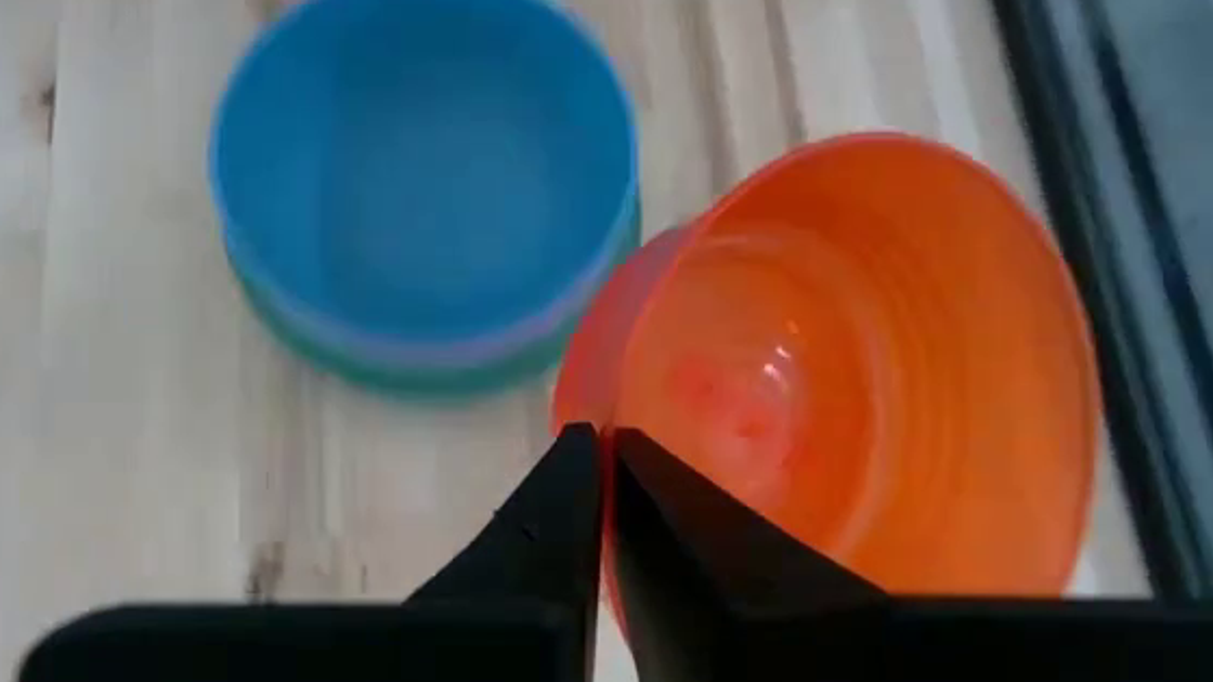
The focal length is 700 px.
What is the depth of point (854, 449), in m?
0.17
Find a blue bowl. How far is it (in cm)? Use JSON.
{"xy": [425, 128], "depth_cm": 31.9}
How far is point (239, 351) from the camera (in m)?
0.33
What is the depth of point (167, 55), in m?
0.36
